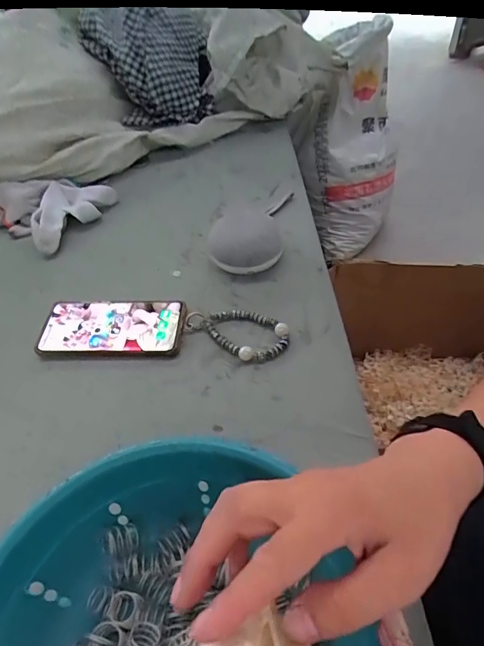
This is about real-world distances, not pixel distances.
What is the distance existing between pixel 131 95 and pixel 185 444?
0.682 metres

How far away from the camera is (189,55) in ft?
2.731

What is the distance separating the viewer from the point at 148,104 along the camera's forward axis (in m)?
0.760

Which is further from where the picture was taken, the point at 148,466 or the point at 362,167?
the point at 362,167

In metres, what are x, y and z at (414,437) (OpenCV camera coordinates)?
(0.108, 0.071, 0.269)

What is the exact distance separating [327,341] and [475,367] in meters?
0.788

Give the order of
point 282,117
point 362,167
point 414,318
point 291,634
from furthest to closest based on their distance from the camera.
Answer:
point 362,167 → point 414,318 → point 282,117 → point 291,634

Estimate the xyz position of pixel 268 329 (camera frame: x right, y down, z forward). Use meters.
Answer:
(0.031, 0.008, 0.498)

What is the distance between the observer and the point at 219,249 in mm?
555

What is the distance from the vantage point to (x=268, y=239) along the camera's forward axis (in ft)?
1.847

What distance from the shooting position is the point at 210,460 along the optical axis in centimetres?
32.3

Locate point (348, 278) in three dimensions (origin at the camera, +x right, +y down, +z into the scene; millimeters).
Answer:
(248, -103, 1000)

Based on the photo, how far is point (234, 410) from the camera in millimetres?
435

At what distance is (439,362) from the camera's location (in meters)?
1.115

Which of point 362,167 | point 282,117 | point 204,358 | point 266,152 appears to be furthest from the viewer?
point 362,167

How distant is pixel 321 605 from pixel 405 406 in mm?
905

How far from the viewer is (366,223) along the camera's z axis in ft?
4.625

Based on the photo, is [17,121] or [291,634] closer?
[291,634]

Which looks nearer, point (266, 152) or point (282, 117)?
point (266, 152)

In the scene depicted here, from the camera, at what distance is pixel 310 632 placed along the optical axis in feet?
0.615

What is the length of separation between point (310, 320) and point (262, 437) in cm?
15.2

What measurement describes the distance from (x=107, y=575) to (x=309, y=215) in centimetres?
52.5

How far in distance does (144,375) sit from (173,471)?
0.528ft
